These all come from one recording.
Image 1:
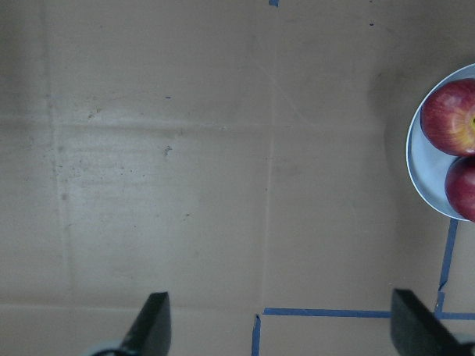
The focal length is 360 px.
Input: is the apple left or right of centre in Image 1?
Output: right
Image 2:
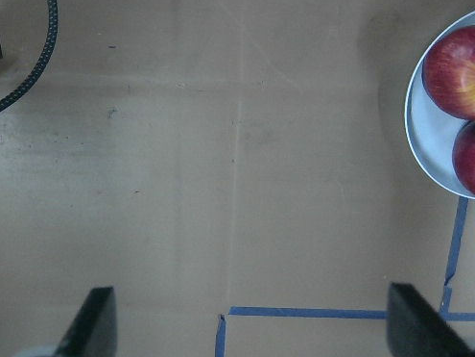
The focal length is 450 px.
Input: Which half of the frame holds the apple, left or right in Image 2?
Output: right
